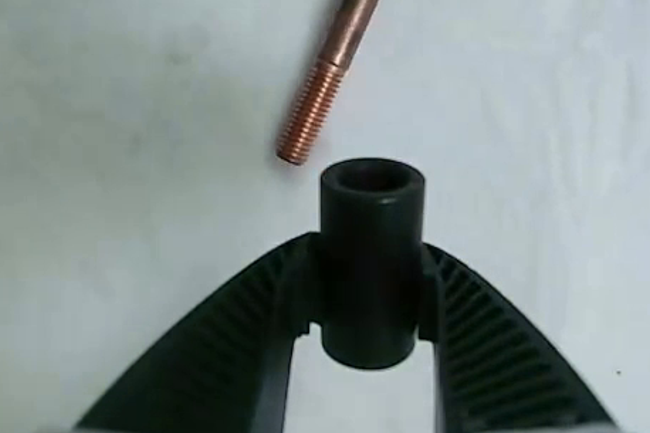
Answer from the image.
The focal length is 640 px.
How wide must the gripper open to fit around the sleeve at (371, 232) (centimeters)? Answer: roughly 2.0 centimeters
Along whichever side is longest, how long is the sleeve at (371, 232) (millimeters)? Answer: roughly 42 millimeters
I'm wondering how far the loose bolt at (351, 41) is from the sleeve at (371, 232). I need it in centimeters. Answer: roughly 7.7 centimeters
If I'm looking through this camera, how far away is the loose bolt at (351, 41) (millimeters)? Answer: roughly 177 millimeters
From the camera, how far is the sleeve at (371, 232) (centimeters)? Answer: roughly 11.6 centimeters
